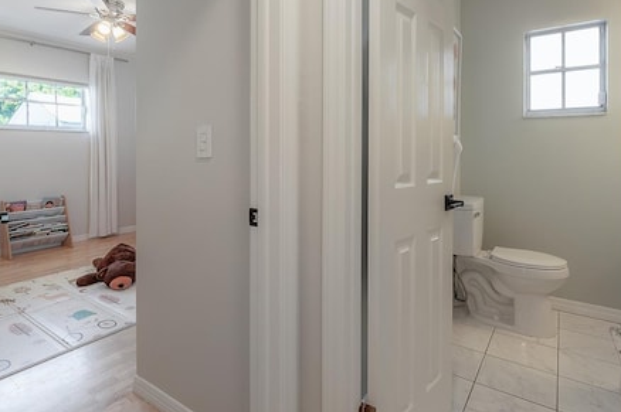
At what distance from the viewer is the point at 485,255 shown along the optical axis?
2.66 metres

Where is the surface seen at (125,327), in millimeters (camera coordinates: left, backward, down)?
(1235, -2352, 797)

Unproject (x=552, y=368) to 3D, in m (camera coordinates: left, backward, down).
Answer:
(-1.26, -2.17, 0.85)

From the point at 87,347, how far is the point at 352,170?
6.61ft

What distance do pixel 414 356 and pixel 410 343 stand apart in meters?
0.07

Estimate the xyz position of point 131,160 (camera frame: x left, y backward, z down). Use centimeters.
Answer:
(268, -505, -68)

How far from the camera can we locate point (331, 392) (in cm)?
111

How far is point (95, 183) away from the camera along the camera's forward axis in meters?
4.58

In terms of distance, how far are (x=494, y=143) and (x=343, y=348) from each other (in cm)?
244

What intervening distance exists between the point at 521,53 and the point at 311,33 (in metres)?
2.43

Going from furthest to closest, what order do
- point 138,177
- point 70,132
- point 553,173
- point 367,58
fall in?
point 70,132 → point 553,173 → point 138,177 → point 367,58

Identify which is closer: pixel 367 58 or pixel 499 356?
pixel 367 58

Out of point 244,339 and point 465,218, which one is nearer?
point 244,339

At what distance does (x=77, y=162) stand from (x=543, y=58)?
16.7 feet

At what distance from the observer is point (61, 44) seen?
13.2 ft

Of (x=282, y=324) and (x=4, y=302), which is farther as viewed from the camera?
(x=4, y=302)

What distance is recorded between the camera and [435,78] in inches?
55.2

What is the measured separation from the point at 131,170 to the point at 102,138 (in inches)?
26.0

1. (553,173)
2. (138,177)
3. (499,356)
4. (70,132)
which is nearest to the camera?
(138,177)

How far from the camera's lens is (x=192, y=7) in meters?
1.31

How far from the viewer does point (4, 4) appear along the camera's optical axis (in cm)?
289

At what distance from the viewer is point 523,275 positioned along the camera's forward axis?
2394 millimetres

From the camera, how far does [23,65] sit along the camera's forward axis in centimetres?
376
